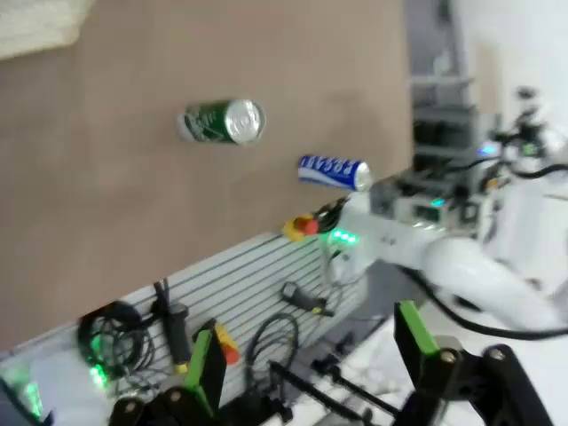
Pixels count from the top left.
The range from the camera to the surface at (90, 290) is 0.369 metres.
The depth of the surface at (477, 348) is 2.534 metres.
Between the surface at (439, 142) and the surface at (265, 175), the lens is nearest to the surface at (265, 175).
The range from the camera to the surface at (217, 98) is 0.443 metres.
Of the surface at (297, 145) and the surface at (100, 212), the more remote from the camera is the surface at (297, 145).
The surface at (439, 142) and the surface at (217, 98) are 2.490 metres apart.
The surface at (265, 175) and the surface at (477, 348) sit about 3.048 metres from each other.
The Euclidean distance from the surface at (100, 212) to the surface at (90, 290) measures 0.108 metres.
